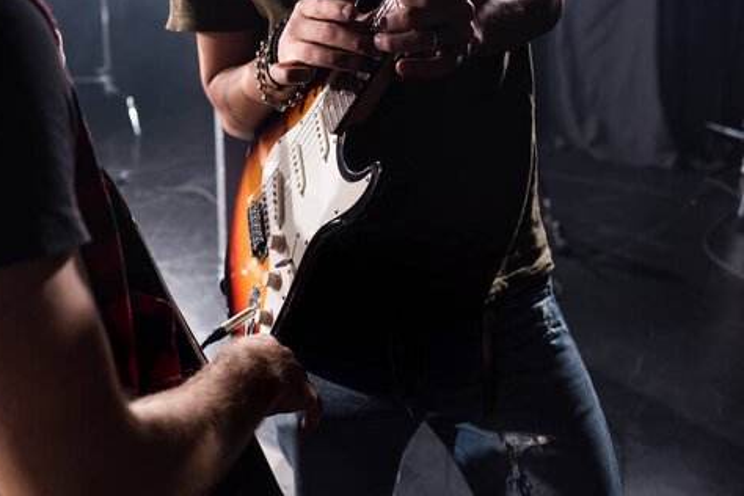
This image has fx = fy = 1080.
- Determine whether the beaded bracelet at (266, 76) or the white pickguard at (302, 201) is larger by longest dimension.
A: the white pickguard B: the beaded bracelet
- A
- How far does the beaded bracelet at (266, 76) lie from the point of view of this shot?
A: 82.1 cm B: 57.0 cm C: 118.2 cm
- C
